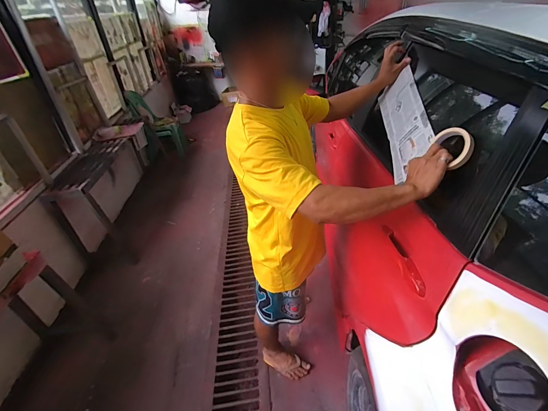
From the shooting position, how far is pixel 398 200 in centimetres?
62.9

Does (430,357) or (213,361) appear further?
(213,361)

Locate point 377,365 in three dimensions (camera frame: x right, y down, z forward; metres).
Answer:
(0.266, 0.409, 0.707)

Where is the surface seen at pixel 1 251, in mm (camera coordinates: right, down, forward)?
(-1088, 182, 1148)

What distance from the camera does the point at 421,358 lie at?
558 millimetres

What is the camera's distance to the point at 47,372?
156.5 centimetres

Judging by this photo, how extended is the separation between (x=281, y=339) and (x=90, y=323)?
3.841ft

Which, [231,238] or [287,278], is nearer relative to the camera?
[287,278]

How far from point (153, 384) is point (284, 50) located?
5.509 feet

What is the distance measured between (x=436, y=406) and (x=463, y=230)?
0.330m

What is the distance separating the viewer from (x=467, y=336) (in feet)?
1.578

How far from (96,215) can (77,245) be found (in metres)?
0.254

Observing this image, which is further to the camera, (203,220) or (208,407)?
(203,220)

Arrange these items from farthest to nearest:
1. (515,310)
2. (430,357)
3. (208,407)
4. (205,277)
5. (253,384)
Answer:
(205,277)
(253,384)
(208,407)
(430,357)
(515,310)

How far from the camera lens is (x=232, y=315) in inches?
68.69

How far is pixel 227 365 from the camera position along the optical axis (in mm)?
1528

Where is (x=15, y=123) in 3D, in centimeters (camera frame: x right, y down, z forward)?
(-162.9, -52.2, 179.2)

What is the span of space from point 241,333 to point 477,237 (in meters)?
1.472

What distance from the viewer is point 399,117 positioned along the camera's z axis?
2.991 ft

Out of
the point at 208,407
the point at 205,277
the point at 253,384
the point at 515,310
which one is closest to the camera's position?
the point at 515,310

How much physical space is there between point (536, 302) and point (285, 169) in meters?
0.511

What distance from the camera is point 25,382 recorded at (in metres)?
1.573

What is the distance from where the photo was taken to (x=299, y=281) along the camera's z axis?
1095 millimetres
